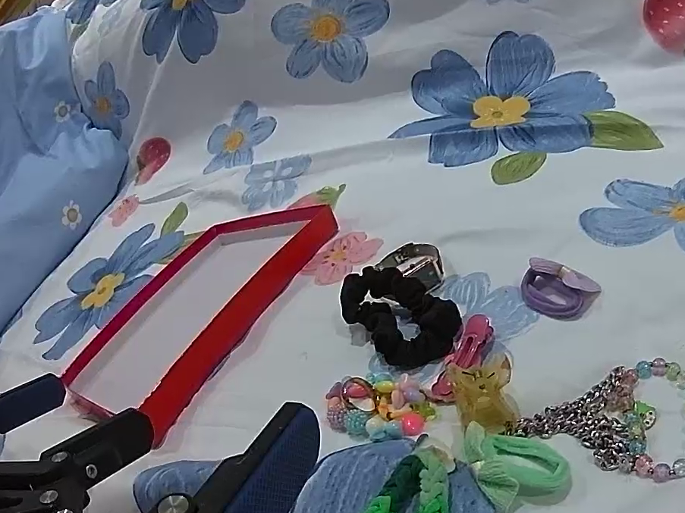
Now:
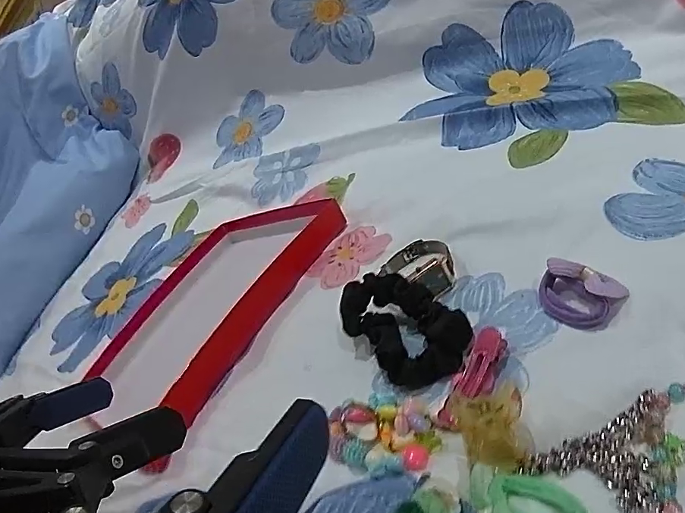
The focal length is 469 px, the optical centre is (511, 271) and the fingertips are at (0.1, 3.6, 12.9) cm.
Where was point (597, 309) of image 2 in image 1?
[574, 301]
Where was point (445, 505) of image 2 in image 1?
[442, 461]
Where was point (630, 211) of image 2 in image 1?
[603, 222]
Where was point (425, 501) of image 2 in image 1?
[423, 456]
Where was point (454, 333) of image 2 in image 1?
[445, 321]
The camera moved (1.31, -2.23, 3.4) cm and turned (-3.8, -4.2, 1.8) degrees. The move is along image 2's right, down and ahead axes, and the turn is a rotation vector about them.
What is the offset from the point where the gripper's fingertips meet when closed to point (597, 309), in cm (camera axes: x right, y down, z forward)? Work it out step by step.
Match in image 1: (574, 301)
Lens distortion: small
Without the rotation = (574, 301) rotated by (3.8, 4.2, -1.8) degrees = (610, 267)
Parallax in y = 267 - 309 = -42 px
Pixels from centre = 267 - 271 = -4 px
Depth = (focal length * move down - pixels from centre * move ahead) / parallax = (469 * (-2.23) - (-4) * 3.4) / (-42) = (-1045.87 - (-13.6)) / (-42) = -1032.27 / (-42) = 24.6 cm
Right of the camera = (x - centre x) * depth / focal length = (597 - 511) * 24.6 / 469 = 4.5 cm
Down from the camera = (y - centre y) * depth / focal length = (309 - 271) * 24.6 / 469 = 2.0 cm
From the fingertips = (right, down, depth) - fingertips = (4.5, 2.0, 24.6) - (0.1, 3.6, 12.9) = (4.4, -1.6, 11.7) cm
Would closing now pinch that exact spot? no
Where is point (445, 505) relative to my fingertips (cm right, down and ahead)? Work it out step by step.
Match in image 1: (442, 461)
Lens distortion: too large to triangulate
Depth by eye ≈ 17.5 cm
Right of the camera ≈ -2.7 cm
Down from the camera ≈ 9.7 cm
From the fingertips = (right, down, depth) - fingertips = (-2.7, 9.7, 17.5) - (0.1, 3.6, 12.9) = (-2.8, 6.1, 4.6) cm
Would closing now pinch that exact spot? no
